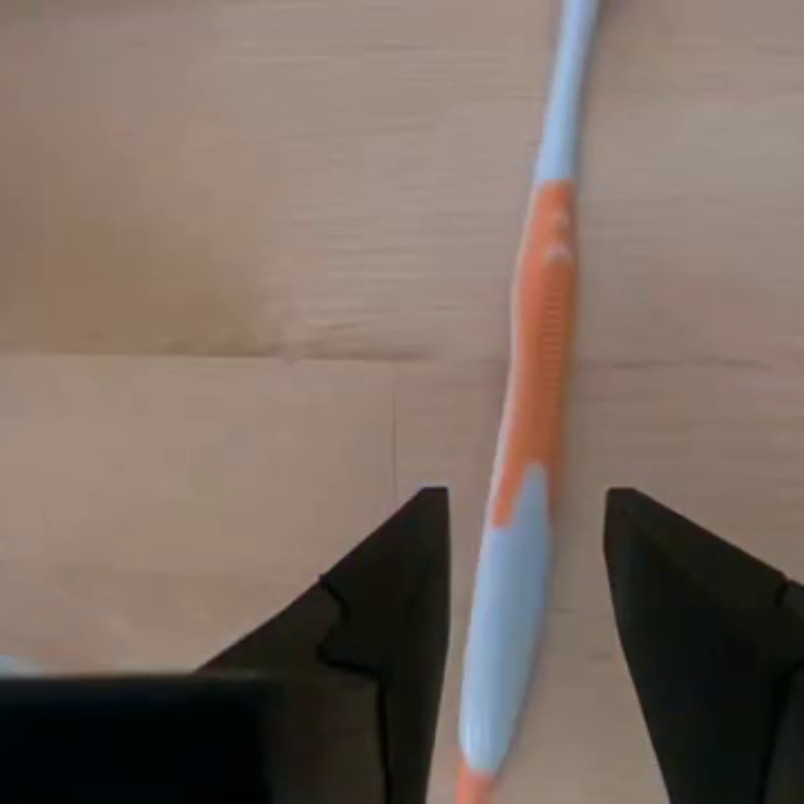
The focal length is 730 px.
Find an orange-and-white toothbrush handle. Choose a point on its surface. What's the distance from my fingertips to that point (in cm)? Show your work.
Where the fingertips would meet: pixel (538, 520), depth ≈ 10.9 cm
Orange-and-white toothbrush handle: pixel (525, 456), depth ≈ 13.5 cm
Forward = object depth − fingertip depth = 13.5 − 10.9 = 2.6 cm
Right of the fingertips ≈ 0.0 cm
Down from the fingertips ≈ -0.7 cm
Total distance = √(forward² + right² + down²) = √(2.6² + 0.0² + (-0.7)²) = 2.7 cm
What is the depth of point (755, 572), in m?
0.08
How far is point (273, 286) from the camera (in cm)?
14.2
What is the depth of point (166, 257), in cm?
14.6
